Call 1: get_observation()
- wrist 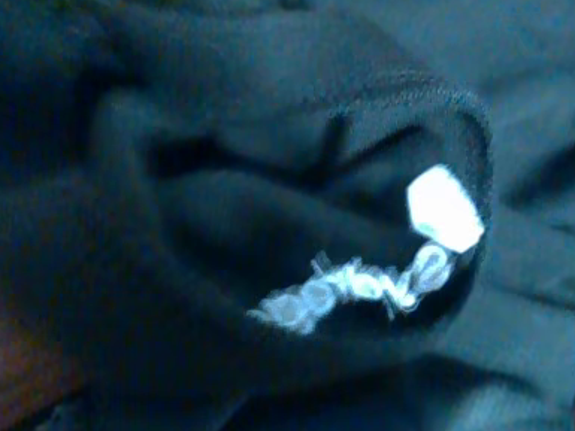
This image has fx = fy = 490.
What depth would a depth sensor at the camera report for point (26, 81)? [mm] 106 mm
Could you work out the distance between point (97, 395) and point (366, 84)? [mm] 85 mm
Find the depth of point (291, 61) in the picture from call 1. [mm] 113 mm
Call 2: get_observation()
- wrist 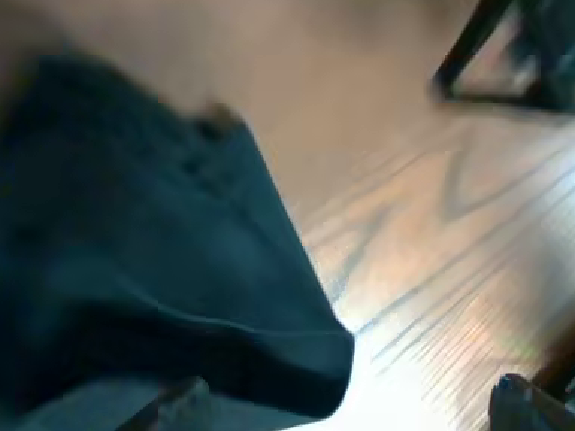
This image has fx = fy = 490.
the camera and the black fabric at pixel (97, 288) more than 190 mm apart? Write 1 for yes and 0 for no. 1
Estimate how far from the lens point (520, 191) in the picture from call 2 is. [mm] 364 mm
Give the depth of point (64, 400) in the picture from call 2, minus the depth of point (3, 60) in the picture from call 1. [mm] 154 mm
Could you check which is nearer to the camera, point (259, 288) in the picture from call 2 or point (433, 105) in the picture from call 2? Point (259, 288) in the picture from call 2
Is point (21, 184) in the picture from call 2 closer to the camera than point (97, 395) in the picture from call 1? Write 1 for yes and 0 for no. 0
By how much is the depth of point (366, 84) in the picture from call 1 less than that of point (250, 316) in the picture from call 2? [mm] 177 mm
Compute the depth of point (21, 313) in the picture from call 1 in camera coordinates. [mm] 101 mm
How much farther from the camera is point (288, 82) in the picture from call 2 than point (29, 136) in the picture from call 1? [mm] 199 mm
